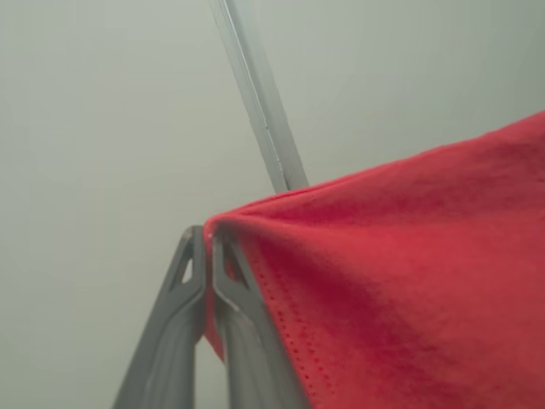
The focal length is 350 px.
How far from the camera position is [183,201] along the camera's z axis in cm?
59.4

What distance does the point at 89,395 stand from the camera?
1.663ft

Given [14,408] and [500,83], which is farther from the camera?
[500,83]

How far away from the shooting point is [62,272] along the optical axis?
1.617 ft

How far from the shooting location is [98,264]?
0.521m

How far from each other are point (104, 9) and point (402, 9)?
536 mm

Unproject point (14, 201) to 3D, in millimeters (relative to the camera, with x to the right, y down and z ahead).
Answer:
(-368, -4, 453)

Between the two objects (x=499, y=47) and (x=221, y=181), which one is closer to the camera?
(x=221, y=181)

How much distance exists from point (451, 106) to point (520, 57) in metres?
0.183

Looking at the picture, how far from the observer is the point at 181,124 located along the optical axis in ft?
1.928

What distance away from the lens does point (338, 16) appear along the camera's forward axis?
680mm

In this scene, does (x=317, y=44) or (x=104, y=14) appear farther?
(x=317, y=44)

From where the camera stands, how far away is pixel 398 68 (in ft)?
2.322

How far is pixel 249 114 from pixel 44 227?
0.395 meters

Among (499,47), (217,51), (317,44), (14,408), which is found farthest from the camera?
(499,47)

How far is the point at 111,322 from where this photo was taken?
528 mm

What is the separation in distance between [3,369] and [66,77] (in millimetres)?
443

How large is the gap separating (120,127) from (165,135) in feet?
0.247

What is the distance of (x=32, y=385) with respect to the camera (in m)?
0.466

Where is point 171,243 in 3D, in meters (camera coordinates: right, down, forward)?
(-0.171, 0.067, 0.582)

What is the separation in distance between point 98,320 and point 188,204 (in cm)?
23.7

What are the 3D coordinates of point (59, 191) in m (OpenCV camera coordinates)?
(-0.317, -0.019, 0.486)

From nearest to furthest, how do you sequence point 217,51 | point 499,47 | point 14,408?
point 14,408 → point 217,51 → point 499,47
